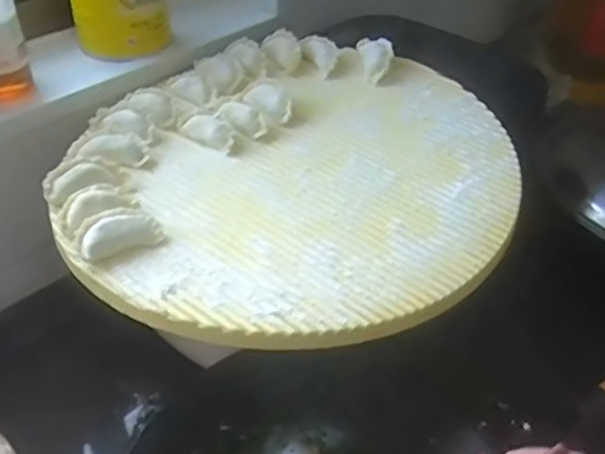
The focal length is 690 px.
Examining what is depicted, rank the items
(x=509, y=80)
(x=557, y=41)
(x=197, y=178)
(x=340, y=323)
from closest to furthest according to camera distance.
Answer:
(x=340, y=323) < (x=197, y=178) < (x=509, y=80) < (x=557, y=41)

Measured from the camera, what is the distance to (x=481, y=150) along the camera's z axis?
0.61m

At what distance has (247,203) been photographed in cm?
57.7

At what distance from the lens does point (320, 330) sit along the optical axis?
18.38 inches

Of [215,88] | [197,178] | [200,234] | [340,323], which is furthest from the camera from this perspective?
[215,88]

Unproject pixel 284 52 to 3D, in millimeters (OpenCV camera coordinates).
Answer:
(-19, -185, 732)

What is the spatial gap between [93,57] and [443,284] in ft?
1.49

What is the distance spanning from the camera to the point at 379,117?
66.0cm

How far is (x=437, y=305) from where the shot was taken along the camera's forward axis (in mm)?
490

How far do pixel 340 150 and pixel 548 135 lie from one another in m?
0.33

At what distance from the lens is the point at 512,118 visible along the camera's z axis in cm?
84.3

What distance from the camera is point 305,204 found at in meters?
0.57

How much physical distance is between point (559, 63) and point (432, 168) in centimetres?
67.0

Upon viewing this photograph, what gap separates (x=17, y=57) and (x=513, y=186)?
0.47 meters

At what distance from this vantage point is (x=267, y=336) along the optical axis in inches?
18.36

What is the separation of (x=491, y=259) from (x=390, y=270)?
0.08 m

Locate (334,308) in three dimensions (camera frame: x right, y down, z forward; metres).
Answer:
(0.022, 0.057, 0.482)

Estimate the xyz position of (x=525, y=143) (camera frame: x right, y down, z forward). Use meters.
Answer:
(0.268, -0.101, 0.825)

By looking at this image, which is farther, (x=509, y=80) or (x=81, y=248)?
(x=509, y=80)

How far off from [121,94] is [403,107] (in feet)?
0.94

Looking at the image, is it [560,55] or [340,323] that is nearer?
[340,323]

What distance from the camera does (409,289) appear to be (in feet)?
1.63

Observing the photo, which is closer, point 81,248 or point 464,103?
point 81,248
